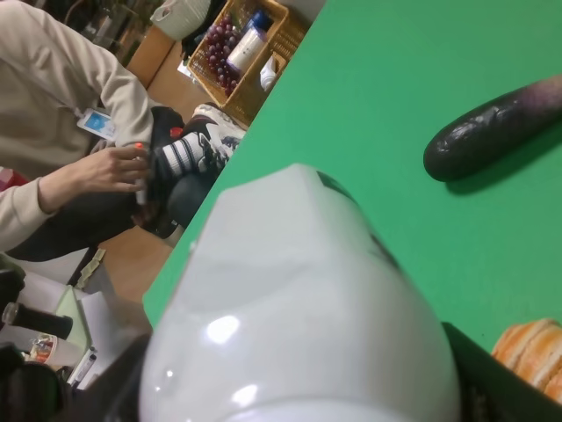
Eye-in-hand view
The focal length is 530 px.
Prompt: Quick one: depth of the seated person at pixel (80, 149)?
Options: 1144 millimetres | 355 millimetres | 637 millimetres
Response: 1144 millimetres

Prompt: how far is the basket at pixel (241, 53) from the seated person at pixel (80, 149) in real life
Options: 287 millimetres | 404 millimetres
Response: 404 millimetres

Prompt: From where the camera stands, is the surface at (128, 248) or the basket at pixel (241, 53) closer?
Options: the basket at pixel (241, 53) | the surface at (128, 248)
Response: the basket at pixel (241, 53)

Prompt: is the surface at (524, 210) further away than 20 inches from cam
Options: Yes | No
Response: No

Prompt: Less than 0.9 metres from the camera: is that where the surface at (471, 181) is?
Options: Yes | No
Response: Yes

